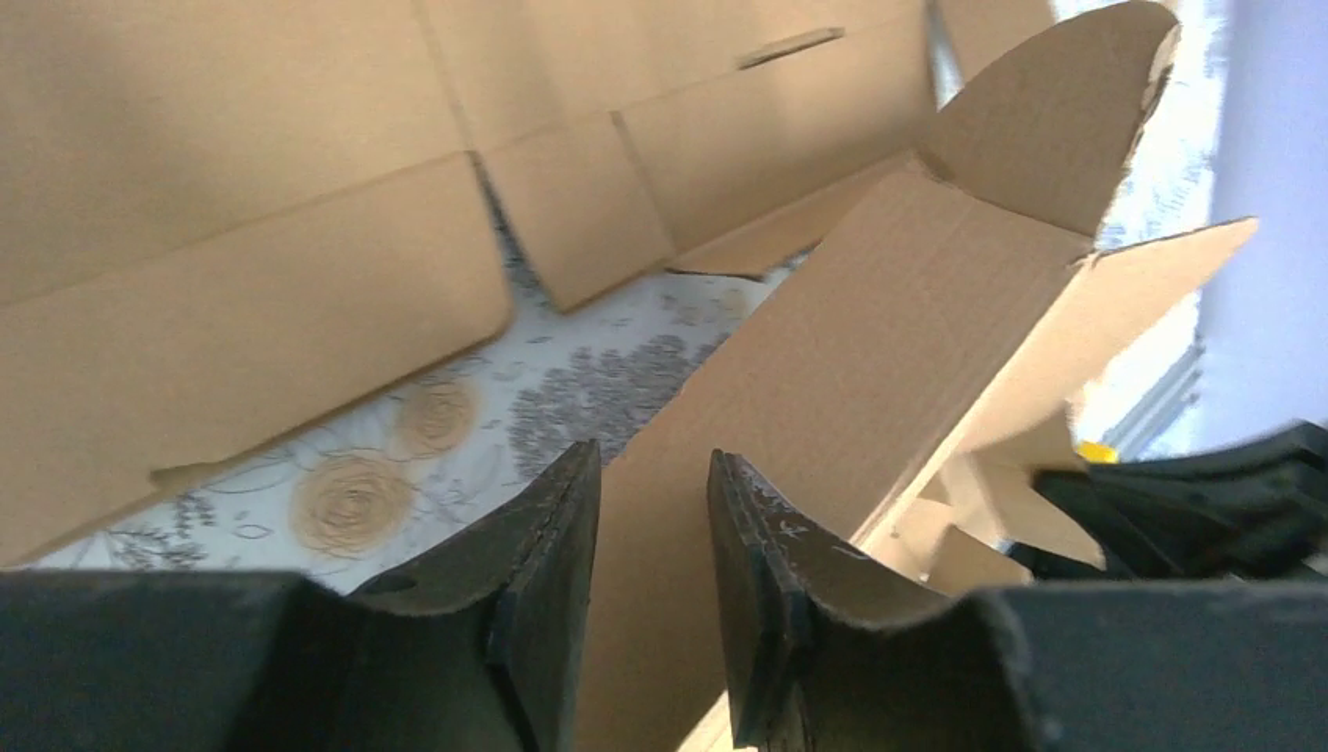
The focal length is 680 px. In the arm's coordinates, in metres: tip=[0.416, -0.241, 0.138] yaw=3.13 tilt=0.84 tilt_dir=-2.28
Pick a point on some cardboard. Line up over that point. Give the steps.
Cardboard: at (851, 400)
Spot straight below the gripper: (643, 460)
Offset right in the image ≈ 0.043 m
Offset up in the image ≈ 0.012 m
Image right, in the arm's axes = (cos(yaw), sin(yaw)) = (cos(3.13), sin(3.13)) = (-1.000, 0.012)
Image up, in the arm's axes = (-sin(yaw), cos(yaw)) = (-0.012, -1.000)
Move = offset right * image right + offset up * image up = 0.043 * (-1.000, 0.012) + 0.012 * (-0.012, -1.000) = (-0.043, -0.011) m
Target = tip + move = (0.416, -0.241) + (-0.043, -0.011) = (0.373, -0.252) m
Length of the move = sqrt((-0.043)^2 + (-0.011)^2) = 0.044 m
Lined up before moving (within 0.02 m)? 0.044 >= 0.02, so no
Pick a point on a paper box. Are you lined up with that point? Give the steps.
Paper box: at (251, 265)
Spot straight below the gripper: (643, 460)
Offset right in the image ≈ -0.062 m
Offset up in the image ≈ 0.040 m
Image right, in the arm's axes = (cos(yaw), sin(yaw)) = (cos(3.13), sin(3.13)) = (-1.000, 0.012)
Image up, in the arm's axes = (-sin(yaw), cos(yaw)) = (-0.012, -1.000)
Move = offset right * image right + offset up * image up = -0.062 * (-1.000, 0.012) + 0.040 * (-0.012, -1.000) = (0.062, -0.041) m
Target = tip + move = (0.416, -0.241) + (0.062, -0.041) = (0.478, -0.282) m
Length of the move = sqrt(0.062^2 + (-0.041)^2) = 0.074 m
Lined up (within 0.02 m)? 0.074 >= 0.02, so no
